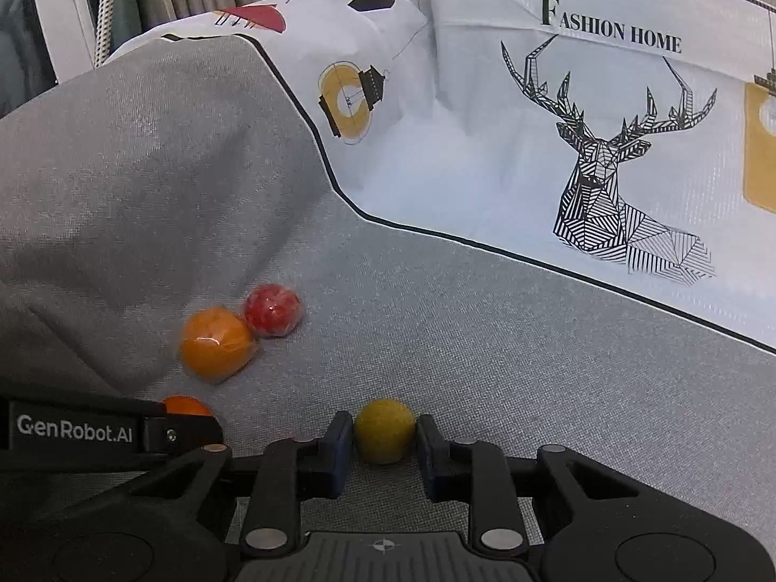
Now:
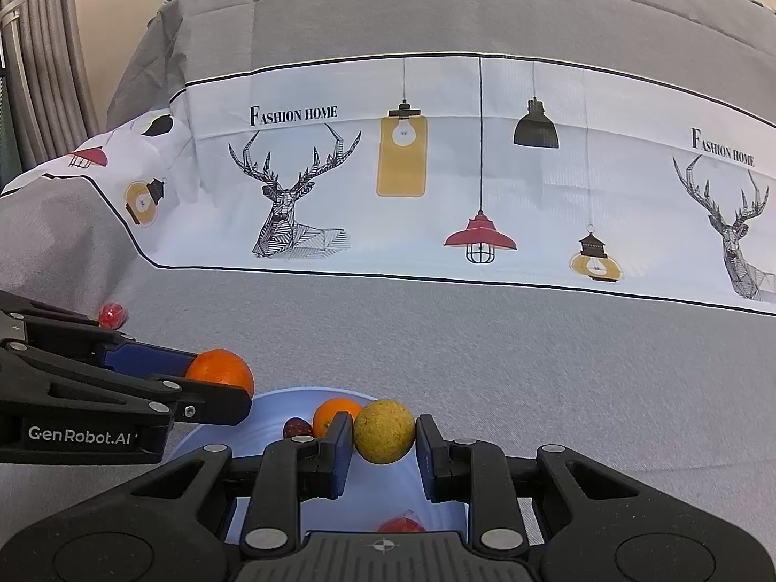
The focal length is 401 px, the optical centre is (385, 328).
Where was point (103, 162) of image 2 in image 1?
[277, 27]
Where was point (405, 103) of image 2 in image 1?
[774, 74]
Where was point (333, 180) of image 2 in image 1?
[680, 149]
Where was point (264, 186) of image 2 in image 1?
[561, 124]
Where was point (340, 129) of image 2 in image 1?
[686, 74]
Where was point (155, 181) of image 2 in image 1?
[372, 70]
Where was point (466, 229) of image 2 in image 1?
out of view
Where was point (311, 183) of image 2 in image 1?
[645, 142]
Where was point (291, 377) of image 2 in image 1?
hidden
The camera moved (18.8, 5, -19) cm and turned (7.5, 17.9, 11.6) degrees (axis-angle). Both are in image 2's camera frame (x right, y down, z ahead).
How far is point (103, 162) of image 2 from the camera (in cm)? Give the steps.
Same point in image 1: (277, 27)
Lens distortion: too large to triangulate
Depth ≈ 40.6 cm
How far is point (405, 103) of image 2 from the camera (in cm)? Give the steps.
Same point in image 1: (774, 74)
Lens distortion: too large to triangulate
Depth ≈ 45.7 cm
